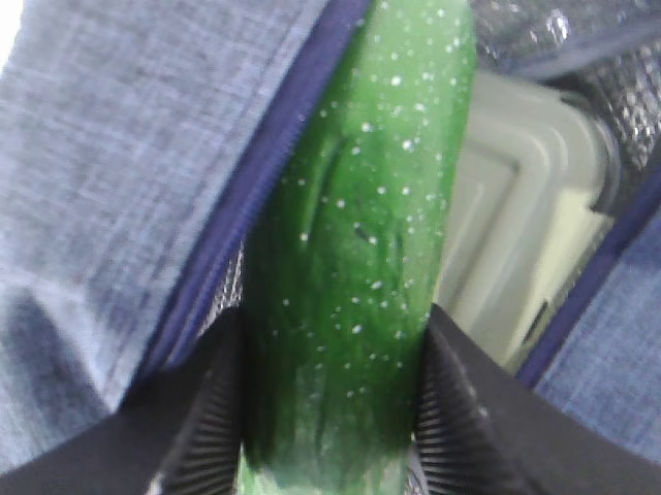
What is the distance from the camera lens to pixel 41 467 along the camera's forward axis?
0.06 metres

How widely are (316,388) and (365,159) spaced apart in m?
0.04

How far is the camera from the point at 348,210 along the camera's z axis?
0.09 m

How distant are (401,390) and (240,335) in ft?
0.11

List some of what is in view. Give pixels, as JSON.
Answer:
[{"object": "box", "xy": [522, 221]}]

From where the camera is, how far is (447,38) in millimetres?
89

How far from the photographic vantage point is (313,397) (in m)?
0.09

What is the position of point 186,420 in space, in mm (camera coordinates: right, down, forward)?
(-21, 27, 72)

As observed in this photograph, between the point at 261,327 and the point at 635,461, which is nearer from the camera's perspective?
the point at 635,461

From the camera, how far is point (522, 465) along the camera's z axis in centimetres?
6.0

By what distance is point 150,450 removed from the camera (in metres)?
0.06

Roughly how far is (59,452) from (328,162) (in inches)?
2.25

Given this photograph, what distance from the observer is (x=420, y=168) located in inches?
3.55

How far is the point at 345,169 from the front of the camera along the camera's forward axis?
0.287ft

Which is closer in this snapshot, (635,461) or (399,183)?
(635,461)

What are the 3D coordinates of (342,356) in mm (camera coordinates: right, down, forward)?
(2, 23, 92)
